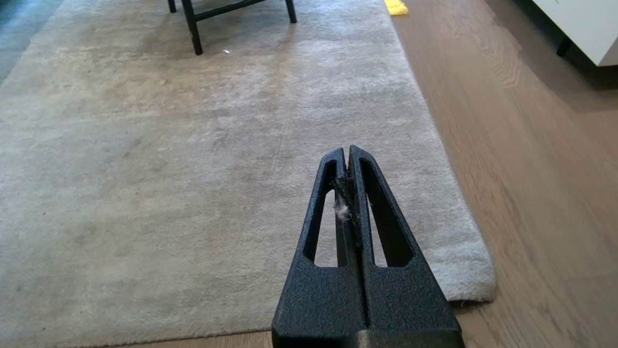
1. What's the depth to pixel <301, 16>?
The range from the camera to pixel <301, 16> is 1.44 m.
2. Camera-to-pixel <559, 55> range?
From the viewpoint of this photo, pixel <559, 55> is 1.20 m away.
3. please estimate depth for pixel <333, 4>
As far as I can tell, pixel <333, 4> is 1.49 m from the camera.
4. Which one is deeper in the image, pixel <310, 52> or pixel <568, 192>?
When pixel <568, 192> and pixel <310, 52> are compared by camera distance, the farther is pixel <310, 52>.
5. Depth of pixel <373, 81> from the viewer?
Pixel <373, 81> is at a depth of 1.15 m.
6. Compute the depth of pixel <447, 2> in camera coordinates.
The distance from the camera to pixel <447, 2> comes out to 1.47 m.
